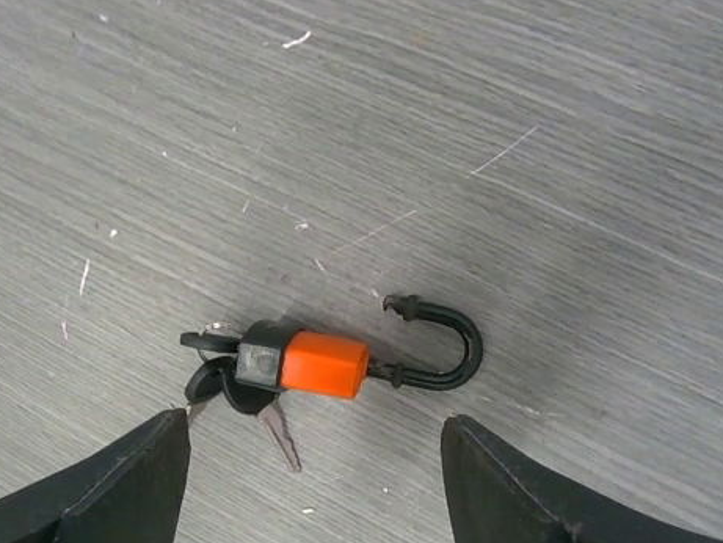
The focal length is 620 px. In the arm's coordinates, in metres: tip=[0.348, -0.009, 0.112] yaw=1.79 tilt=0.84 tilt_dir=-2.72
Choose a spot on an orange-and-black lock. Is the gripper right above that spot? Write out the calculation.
Orange-and-black lock: pixel (279, 357)
Going straight down, the gripper lands at: (356, 394)
Gap right in the image ≈ -0.025 m
Gap up in the image ≈ 0.014 m
Image right, in the arm's axes = (cos(yaw), sin(yaw)) = (cos(1.79), sin(1.79)) = (-0.217, 0.976)
Image up, in the arm's axes = (-sin(yaw), cos(yaw)) = (-0.976, -0.217)
Move = gap right * image right + gap up * image up = -0.025 * (-0.217, 0.976) + 0.014 * (-0.976, -0.217) = (-0.008, -0.027) m
Goal = tip + move = (0.348, -0.009) + (-0.008, -0.027) = (0.340, -0.036) m
Distance to move = sqrt((-0.008)^2 + (-0.027)^2) = 0.028 m
Lined up (within 0.02 m)? 0.028 >= 0.02, so no
